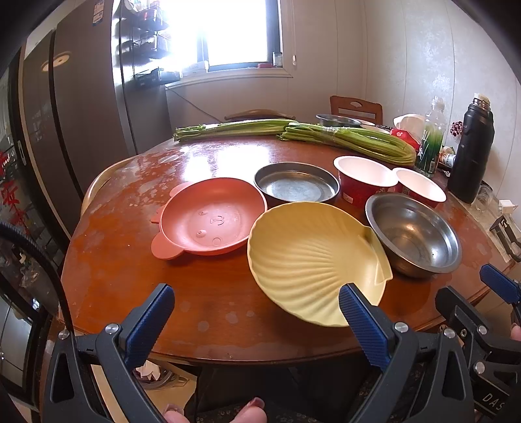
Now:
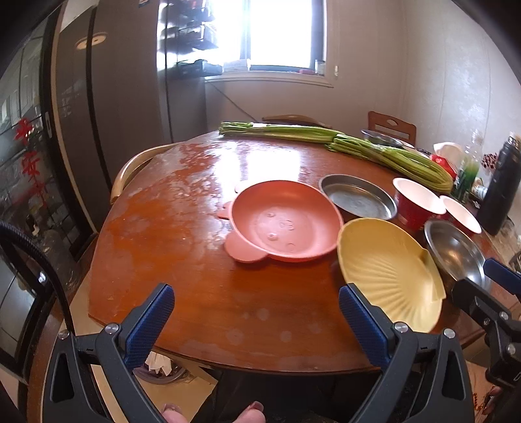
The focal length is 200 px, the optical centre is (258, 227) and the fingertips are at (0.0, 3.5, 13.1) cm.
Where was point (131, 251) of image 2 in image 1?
[89, 262]
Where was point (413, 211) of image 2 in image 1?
[356, 188]
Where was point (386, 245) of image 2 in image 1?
[319, 227]
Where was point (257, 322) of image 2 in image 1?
[179, 314]
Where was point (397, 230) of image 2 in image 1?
[333, 210]
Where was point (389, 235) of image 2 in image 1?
[322, 216]
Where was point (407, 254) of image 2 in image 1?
[347, 234]
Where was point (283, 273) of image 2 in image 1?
[207, 267]
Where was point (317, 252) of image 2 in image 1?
[235, 242]
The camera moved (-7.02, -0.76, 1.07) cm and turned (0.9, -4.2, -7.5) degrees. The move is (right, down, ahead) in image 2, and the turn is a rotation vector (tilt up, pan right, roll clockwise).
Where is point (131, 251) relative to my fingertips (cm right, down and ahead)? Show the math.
Match in image 1: (89, 262)
Lens distortion: too large to triangulate
Depth ≈ 21.1 cm
Right of the camera ≈ -15.8 cm
Down from the camera ≈ 2.9 cm
Offset = (right, down, depth) − fingertips = (-15.8, 2.9, 21.1) − (0.0, 3.5, 13.1) = (-15.8, -0.6, 8.0) cm
Between the fingers? no
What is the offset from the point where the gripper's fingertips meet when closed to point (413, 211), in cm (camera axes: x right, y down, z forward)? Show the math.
Match in image 1: (356, 188)
Lens distortion: too large to triangulate
Depth ≈ 23.5 cm
Right of the camera ≈ 23.4 cm
Down from the camera ≈ -2.5 cm
Offset = (right, down, depth) − fingertips = (23.4, -2.5, 23.5) − (0.0, 3.5, 13.1) = (23.4, -6.0, 10.4) cm
Between the fingers? no
